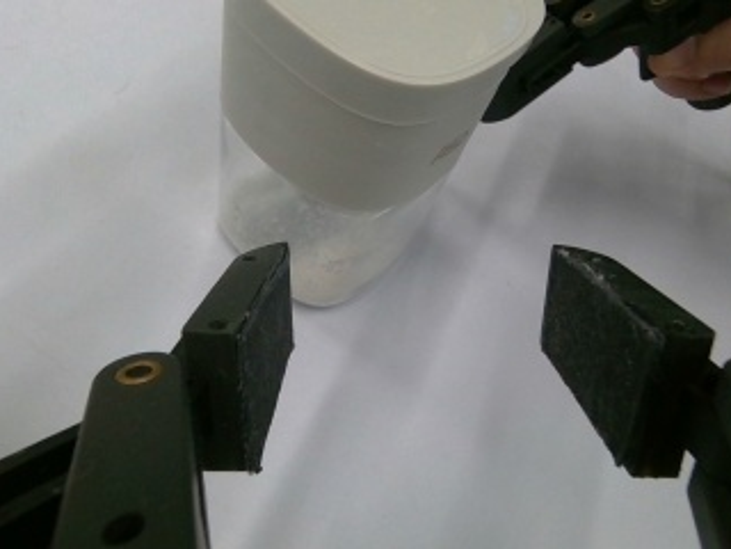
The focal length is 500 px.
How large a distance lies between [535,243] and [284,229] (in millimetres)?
138

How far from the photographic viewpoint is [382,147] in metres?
0.147

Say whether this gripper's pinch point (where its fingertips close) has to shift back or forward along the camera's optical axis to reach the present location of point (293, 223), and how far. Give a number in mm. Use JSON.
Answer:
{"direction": "forward", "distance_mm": 68}

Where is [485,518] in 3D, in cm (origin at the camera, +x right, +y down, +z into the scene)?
(4.4, 8.9, 17.9)

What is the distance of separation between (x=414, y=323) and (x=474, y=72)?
11.1 centimetres

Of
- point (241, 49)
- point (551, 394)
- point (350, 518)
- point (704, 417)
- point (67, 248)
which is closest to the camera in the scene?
point (704, 417)

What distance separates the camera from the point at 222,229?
21.1 centimetres

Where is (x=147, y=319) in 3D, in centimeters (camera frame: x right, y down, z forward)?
(-8.1, 1.7, 18.5)

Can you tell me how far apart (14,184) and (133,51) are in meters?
0.097

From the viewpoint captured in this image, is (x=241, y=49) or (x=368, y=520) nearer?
(x=241, y=49)

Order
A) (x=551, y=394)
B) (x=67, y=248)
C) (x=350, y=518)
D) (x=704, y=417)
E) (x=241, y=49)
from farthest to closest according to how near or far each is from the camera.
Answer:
(x=551, y=394) > (x=67, y=248) > (x=350, y=518) > (x=241, y=49) > (x=704, y=417)

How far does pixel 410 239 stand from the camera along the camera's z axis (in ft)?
0.769

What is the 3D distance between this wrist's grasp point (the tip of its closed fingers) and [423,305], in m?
0.109

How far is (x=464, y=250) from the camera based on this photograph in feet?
0.789

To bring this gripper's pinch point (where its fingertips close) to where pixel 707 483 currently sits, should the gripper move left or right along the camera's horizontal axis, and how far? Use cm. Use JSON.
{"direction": "right", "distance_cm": 3.7}

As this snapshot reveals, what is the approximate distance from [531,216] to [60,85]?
0.786ft

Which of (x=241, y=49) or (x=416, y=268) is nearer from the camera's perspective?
(x=241, y=49)

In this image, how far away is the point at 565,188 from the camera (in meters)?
0.283

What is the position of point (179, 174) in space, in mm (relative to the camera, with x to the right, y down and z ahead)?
(-83, -44, 221)

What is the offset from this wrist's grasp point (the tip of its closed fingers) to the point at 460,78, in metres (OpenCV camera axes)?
(0.014, -0.054, 0.019)

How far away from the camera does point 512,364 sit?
216 mm

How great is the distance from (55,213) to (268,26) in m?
0.129

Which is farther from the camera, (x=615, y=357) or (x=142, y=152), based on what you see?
(x=142, y=152)

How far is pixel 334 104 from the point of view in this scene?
0.135 m

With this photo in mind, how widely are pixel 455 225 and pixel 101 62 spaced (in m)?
0.192

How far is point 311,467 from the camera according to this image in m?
0.173

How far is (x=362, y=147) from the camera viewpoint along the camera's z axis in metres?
0.147
